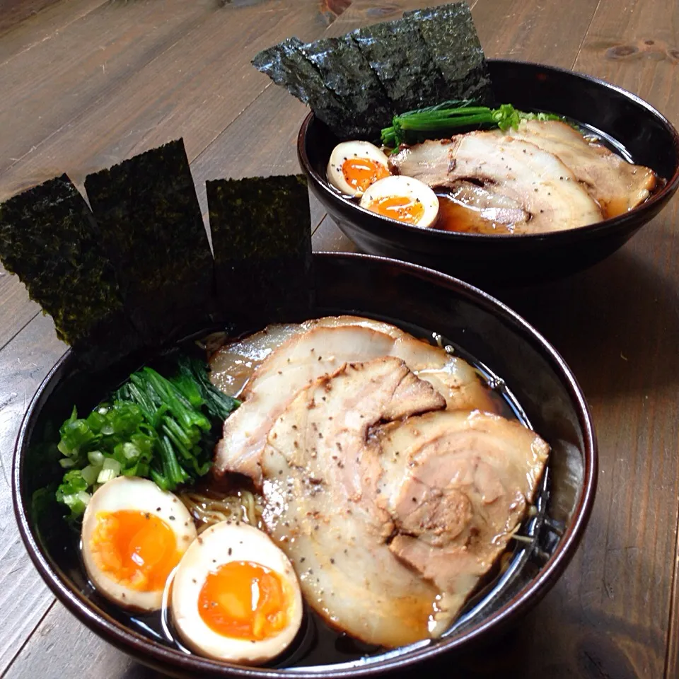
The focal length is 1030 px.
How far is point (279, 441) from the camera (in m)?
0.361
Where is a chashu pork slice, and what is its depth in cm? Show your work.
Location: (346, 501)
Edge pixels: (334, 374), (361, 639)
Apparent span = √((361 − 334)² + (639 − 374)²) = 266 px
Physical span ≈ 9.1 cm
Depth = focal length × physical span / apparent span = 1030 × 9.1 / 266 = 35.2 cm
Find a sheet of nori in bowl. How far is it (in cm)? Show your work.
Location: (155, 240)
Edge pixels: (138, 155), (175, 334)
Apparent span = √((175 − 138)² + (334 − 155)²) = 183 px
Physical span ≈ 6.7 cm
Depth = focal length × physical span / apparent span = 1030 × 6.7 / 183 = 37.7 cm
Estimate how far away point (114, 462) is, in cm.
35.0
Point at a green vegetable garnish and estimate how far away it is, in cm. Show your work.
Location: (143, 433)
Edge pixels: (57, 489), (221, 392)
Apparent span = √((221 − 57)² + (489 − 392)²) = 191 px
Physical span ≈ 6.6 cm
Depth = focal length × physical span / apparent span = 1030 × 6.6 / 191 = 35.6 cm
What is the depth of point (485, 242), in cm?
40.5
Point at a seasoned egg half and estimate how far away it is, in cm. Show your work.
Location: (235, 596)
Edge pixels: (214, 525), (257, 663)
Apparent span = √((257 − 214)² + (663 − 525)²) = 145 px
Physical span ≈ 4.5 cm
Depth = focal length × physical span / apparent span = 1030 × 4.5 / 145 = 32.0 cm
